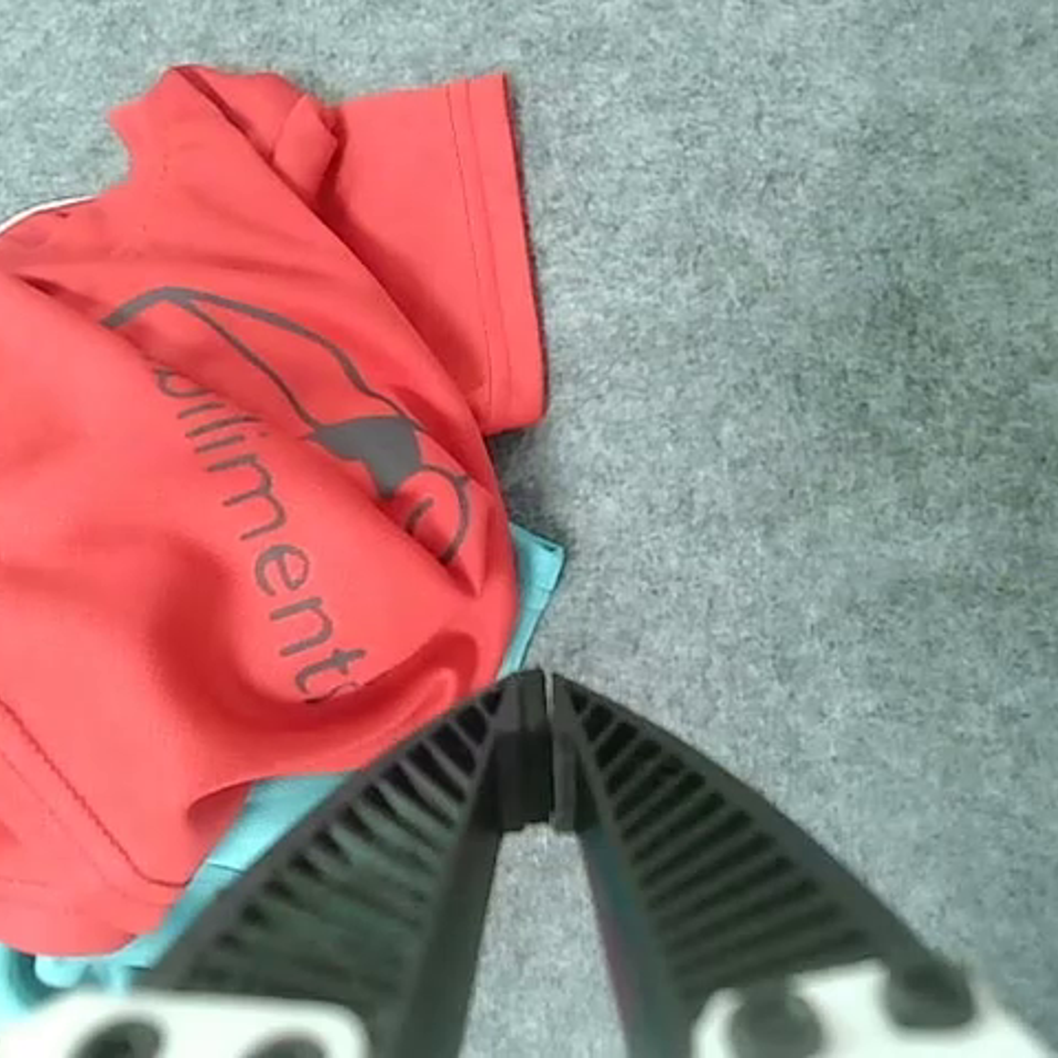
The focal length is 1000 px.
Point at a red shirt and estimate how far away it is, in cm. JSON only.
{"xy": [170, 441], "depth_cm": 20.5}
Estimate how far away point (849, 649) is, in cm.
26.2
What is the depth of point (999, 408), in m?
0.255
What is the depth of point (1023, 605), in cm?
25.9
